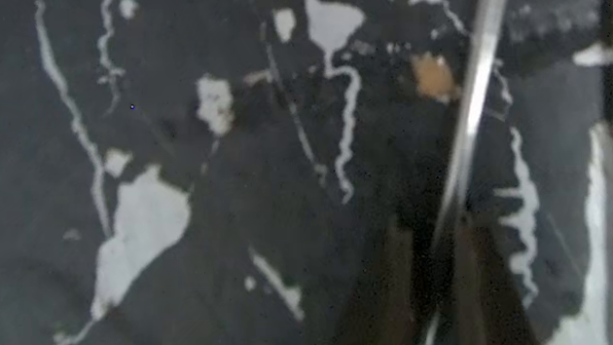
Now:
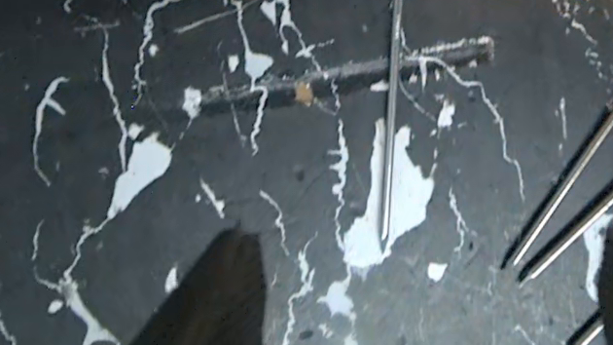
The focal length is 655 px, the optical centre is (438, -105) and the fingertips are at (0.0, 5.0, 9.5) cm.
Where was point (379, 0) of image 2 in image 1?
out of view
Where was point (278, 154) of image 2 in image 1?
[396, 196]
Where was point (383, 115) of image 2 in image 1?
[606, 114]
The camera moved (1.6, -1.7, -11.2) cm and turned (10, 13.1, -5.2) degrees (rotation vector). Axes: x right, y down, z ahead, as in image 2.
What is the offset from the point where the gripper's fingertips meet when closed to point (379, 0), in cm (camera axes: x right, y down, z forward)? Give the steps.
Match in image 1: out of view, so can't triangulate
Depth ≈ 20.5 cm
Right of the camera ≈ -1.8 cm
Down from the camera ≈ 3.1 cm
From the fingertips = (right, down, depth) - fingertips = (-1.8, 3.1, 20.5) - (0.0, 5.0, 9.5) = (-1.8, -1.9, 11.0) cm
Is that point where the fingertips would close? no
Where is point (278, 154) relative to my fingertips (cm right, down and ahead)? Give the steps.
Match in image 1: (396, 196)
Lens distortion: small
With the camera's turn undone = (396, 196) rotated by (-10, -13.1, 5.2) degrees = (189, 355)
Shift in y = 355 - 154 = 201 px
Pixels from centre = 355 - (-105) = 460 px
Depth = (focal length * move down - pixels from centre * move ahead) / shift = (655 * (-1.7) - 460 * (-11.2)) / 201 = (-1113.5 - (-5152)) / 201 = 4038.5 / 201 = 20.1 cm
Right of the camera ≈ -4.9 cm
Down from the camera ≈ 7.5 cm
From the fingertips = (right, down, depth) - fingertips = (-4.9, 7.5, 20.1) - (0.0, 5.0, 9.5) = (-4.9, 2.5, 10.6) cm
Is that point where the fingertips would close? no
